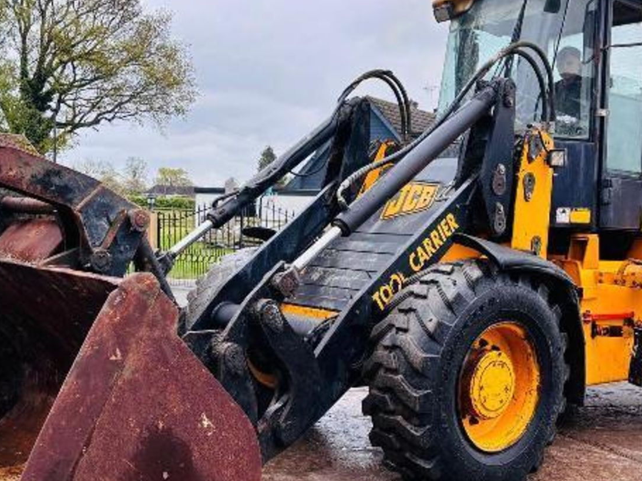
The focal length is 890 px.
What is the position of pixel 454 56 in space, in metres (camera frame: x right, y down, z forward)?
(0.87, -1.20, 5.92)

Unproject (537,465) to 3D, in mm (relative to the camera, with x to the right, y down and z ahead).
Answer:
(999, 1043, 4102)

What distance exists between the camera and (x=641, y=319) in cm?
542

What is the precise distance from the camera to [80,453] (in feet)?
8.28

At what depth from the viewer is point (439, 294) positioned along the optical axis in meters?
3.73

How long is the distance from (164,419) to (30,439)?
1.63 meters

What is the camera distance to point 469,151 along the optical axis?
445cm

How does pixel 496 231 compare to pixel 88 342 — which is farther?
pixel 496 231

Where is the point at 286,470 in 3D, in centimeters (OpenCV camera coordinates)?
(-18, 117, 443)

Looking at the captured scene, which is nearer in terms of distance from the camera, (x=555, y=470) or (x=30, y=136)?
(x=555, y=470)

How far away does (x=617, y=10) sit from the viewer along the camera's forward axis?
5321 mm

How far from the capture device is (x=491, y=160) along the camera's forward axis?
4.40 meters

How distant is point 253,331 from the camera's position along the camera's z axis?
340 centimetres

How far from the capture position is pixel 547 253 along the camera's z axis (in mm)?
5234

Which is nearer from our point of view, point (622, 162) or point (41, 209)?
point (41, 209)

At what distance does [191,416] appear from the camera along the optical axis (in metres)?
2.78

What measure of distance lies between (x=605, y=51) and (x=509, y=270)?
6.14ft

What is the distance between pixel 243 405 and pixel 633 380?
2868 mm

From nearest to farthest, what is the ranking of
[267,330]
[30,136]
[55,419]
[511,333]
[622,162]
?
[55,419], [267,330], [511,333], [622,162], [30,136]

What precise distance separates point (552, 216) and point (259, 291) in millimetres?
2382

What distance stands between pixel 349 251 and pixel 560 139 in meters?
1.51

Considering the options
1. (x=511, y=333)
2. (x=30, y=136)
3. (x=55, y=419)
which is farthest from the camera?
(x=30, y=136)

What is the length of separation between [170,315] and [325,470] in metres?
2.02
